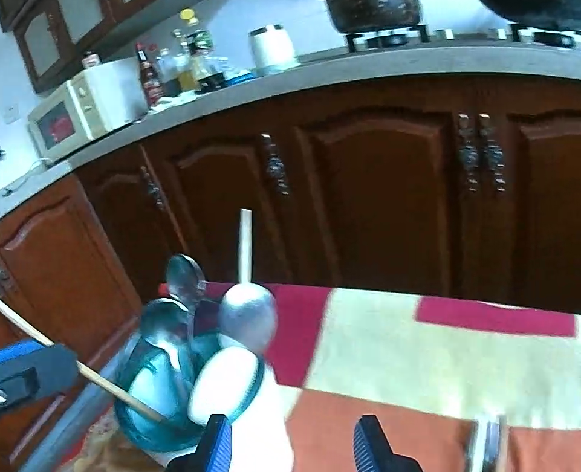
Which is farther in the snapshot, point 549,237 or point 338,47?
point 338,47

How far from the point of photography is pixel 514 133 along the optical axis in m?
0.546

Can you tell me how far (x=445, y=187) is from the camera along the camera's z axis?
2.164 feet

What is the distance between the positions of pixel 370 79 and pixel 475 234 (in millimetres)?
350

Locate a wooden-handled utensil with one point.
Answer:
(30, 332)

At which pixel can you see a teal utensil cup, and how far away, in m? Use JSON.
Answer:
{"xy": [163, 411], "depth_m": 0.262}

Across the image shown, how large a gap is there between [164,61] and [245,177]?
2.098ft

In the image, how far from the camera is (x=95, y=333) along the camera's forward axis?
46.76 inches

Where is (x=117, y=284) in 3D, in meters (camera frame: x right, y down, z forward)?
(-0.641, 0.153, 1.279)

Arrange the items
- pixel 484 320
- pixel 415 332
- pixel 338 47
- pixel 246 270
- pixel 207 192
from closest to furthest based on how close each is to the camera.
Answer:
pixel 246 270 → pixel 484 320 → pixel 415 332 → pixel 207 192 → pixel 338 47

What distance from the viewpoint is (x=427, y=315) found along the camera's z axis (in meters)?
0.331

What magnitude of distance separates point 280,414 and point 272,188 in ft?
2.080

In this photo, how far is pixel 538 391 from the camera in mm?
250

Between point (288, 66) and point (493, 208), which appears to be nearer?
point (493, 208)

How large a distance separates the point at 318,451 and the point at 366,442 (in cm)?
22.7

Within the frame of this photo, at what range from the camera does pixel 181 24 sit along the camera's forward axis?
1.303 m

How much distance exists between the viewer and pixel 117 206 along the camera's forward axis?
1123 millimetres

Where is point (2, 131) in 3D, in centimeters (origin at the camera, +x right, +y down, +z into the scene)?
(-127.3, -58.2, 129.2)

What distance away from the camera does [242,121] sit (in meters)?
0.783
